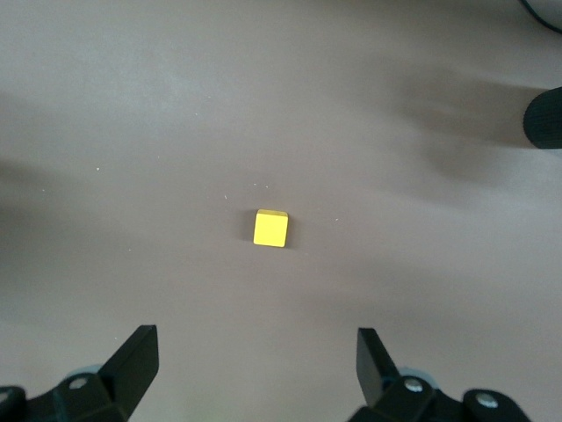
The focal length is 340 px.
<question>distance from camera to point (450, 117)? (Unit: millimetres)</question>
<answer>about 553 mm</answer>
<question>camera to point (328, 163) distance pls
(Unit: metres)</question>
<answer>about 0.565 m</answer>
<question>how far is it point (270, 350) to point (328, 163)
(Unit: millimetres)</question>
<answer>about 353 mm</answer>
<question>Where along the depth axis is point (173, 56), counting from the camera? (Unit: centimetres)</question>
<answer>about 53.7 cm</answer>
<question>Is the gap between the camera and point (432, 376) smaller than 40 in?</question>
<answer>yes</answer>
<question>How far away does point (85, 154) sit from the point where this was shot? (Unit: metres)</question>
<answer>about 0.563 m</answer>
